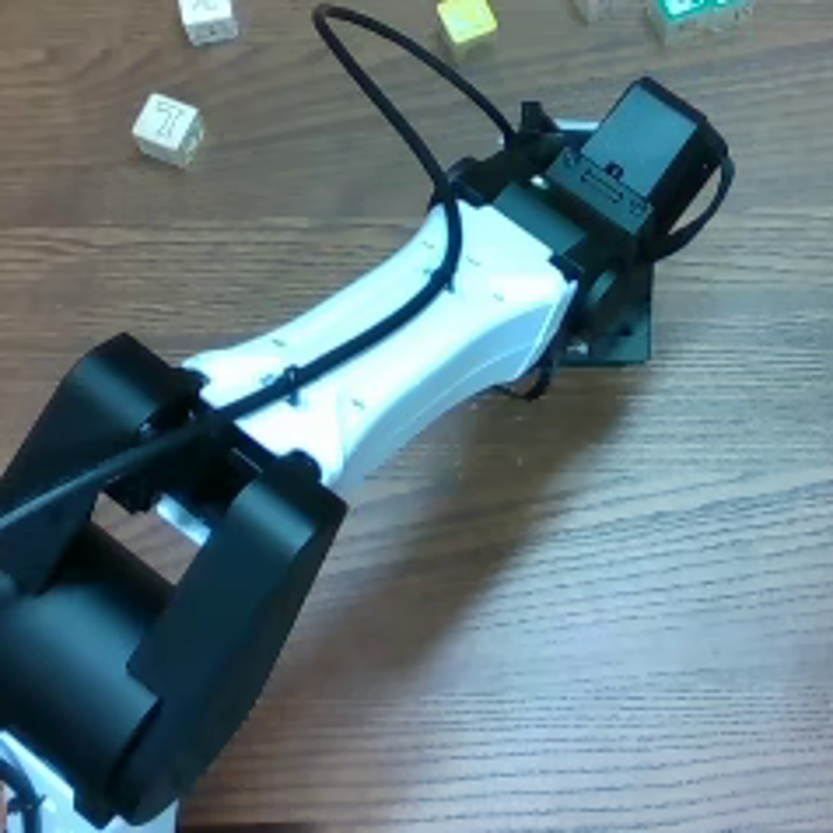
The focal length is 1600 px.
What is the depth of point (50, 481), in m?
0.473
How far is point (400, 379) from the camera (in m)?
0.528
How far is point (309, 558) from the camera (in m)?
0.457
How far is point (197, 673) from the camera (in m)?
0.460
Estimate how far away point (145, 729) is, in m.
0.468
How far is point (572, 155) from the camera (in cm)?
70.5
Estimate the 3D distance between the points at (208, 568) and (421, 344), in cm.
11.8
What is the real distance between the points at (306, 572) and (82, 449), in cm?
7.5
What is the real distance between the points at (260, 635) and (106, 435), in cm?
7.4
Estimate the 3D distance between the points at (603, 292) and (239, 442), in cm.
20.4
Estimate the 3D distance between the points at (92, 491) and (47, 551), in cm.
2.4
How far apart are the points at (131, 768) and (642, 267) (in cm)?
42.0
